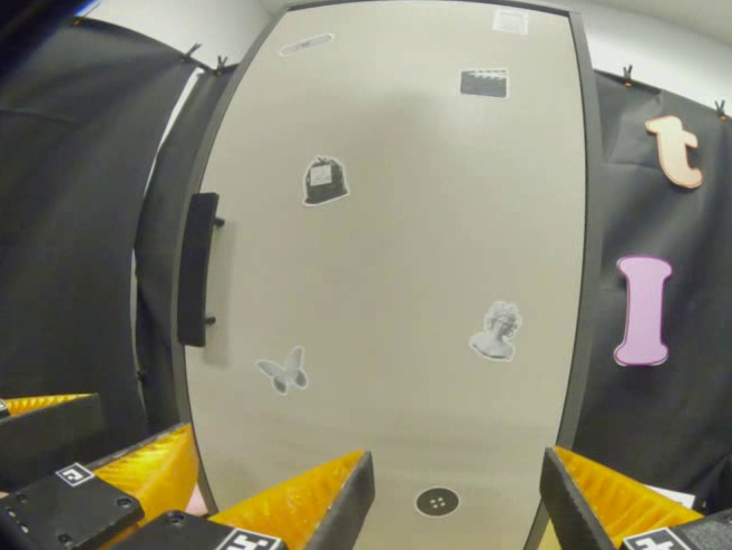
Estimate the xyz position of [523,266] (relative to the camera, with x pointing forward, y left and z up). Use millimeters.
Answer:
(248, -116, 10)

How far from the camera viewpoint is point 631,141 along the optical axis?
0.630 metres

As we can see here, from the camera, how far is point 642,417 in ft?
1.679

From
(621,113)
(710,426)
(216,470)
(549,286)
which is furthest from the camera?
(621,113)

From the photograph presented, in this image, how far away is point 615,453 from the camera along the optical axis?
51.2cm

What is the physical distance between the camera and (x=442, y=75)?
28.4cm

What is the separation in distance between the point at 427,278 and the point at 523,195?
106 mm

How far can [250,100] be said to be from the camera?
0.330m

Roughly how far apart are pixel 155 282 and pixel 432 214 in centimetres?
82.9

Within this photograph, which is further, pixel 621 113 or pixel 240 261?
pixel 621 113

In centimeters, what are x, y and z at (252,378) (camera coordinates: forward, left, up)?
(28.7, 10.3, -9.7)

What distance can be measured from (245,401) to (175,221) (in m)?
0.752

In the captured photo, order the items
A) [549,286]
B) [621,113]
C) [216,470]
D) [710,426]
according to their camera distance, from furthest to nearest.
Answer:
[621,113] > [710,426] > [216,470] > [549,286]

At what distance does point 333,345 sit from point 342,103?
0.249m

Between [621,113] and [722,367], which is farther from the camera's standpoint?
[621,113]

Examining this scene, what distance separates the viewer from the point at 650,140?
614 mm

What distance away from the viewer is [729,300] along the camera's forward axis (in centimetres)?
48.7

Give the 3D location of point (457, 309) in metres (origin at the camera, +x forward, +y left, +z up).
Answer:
(0.257, -0.068, -0.029)

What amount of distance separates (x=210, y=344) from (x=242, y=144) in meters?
0.216

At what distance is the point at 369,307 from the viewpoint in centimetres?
27.3

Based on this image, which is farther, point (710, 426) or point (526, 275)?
point (710, 426)

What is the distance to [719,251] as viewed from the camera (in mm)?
516

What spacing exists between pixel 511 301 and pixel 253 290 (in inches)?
8.33
